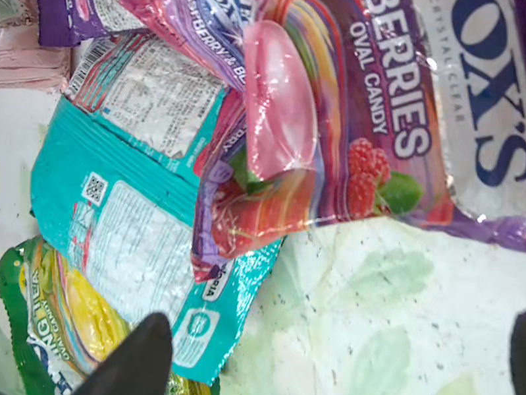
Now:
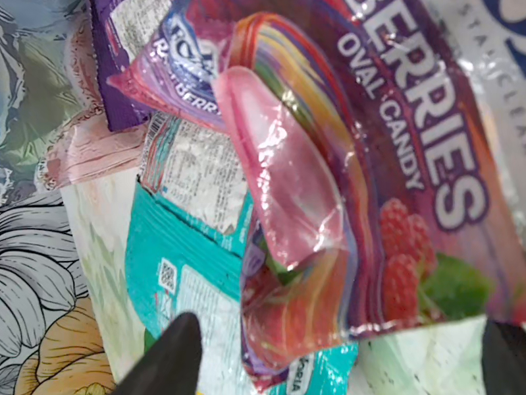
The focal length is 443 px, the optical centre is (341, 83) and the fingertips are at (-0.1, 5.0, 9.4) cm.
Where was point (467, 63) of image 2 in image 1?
[433, 61]
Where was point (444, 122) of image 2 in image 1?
[409, 94]
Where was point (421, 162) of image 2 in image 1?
[388, 116]
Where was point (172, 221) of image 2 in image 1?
[111, 140]
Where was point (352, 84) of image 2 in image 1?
[351, 56]
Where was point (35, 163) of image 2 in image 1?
out of view
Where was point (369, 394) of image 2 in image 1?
[258, 314]
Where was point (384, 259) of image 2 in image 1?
[349, 175]
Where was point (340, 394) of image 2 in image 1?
[244, 304]
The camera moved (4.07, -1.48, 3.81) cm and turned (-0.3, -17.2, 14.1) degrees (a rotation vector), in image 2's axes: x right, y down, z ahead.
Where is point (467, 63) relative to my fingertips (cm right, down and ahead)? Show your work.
Same point in image 1: (433, 61)
Lens distortion: small
Without the rotation = (433, 61) rotated by (0.3, 17.2, -14.1) degrees = (575, 14)
Parallax in x = 575 - 467 = 108 px
Pixels from centre = 575 - 341 = 234 px
Depth = (focal length * move right - pixels from centre * move ahead) / parallax = (443 * 4.07 - 234 * 3.81) / 108 = (1803.01 - 891.54) / 108 = 911.47 / 108 = 8.4 cm
Right of the camera = (x - centre x) * depth / focal length = (467 - 341) * 8.4 / 443 = 2.4 cm
Down from the camera = (y - centre y) * depth / focal length = (63 - 83) * 8.4 / 443 = -0.4 cm
Offset = (right, down, depth) - fingertips = (2.4, -0.4, 8.4) - (-0.1, 5.0, 9.4) = (2.5, -5.4, -1.0) cm
Between the fingers? no
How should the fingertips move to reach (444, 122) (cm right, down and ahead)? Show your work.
Same point in image 1: (409, 94)
Lens distortion: small
Without the rotation = (409, 94) rotated by (0.3, 17.2, -14.1) degrees = (555, 57)
Parallax in x = 555 - 444 = 111 px
Pixels from centre = 555 - 341 = 214 px
Depth = (focal length * move right - pixels from centre * move ahead) / parallax = (443 * 4.07 - 214 * 3.81) / 111 = (1803.01 - 815.34) / 111 = 987.67 / 111 = 8.9 cm
Right of the camera = (x - centre x) * depth / focal length = (444 - 341) * 8.9 / 443 = 2.1 cm
Down from the camera = (y - centre y) * depth / focal length = (122 - 83) * 8.9 / 443 = 0.8 cm
Offset = (right, down, depth) - fingertips = (2.1, 0.8, 8.9) - (-0.1, 5.0, 9.4) = (2.2, -4.2, -0.5) cm
Between the fingers? no
